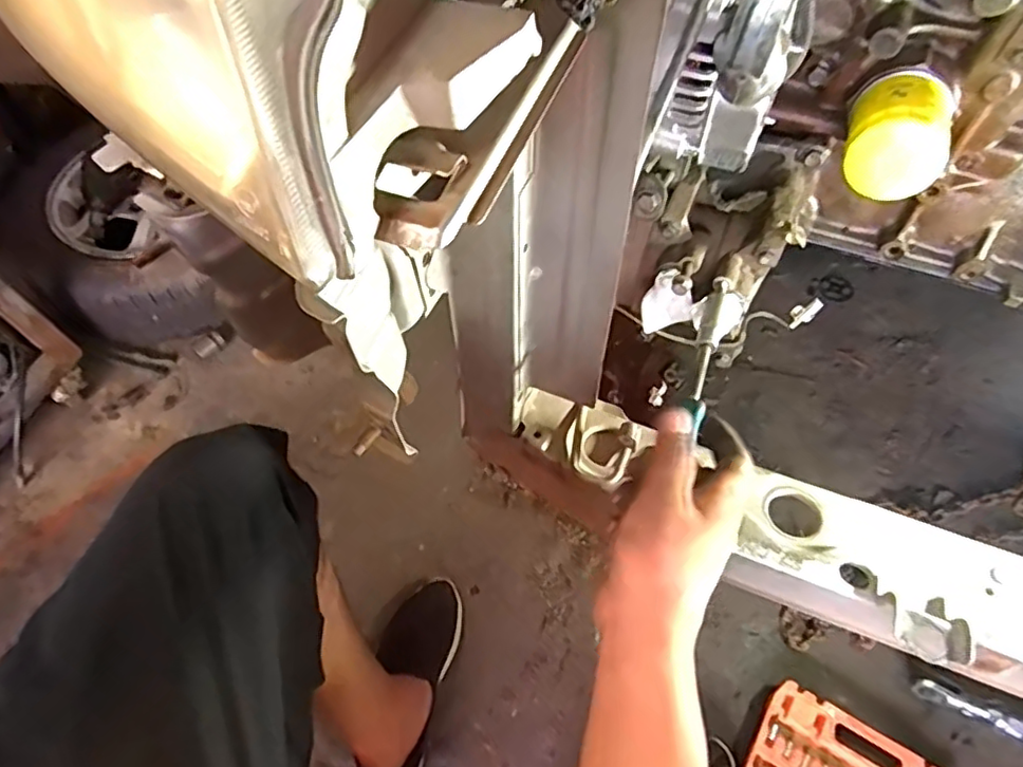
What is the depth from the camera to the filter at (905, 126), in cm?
46.7
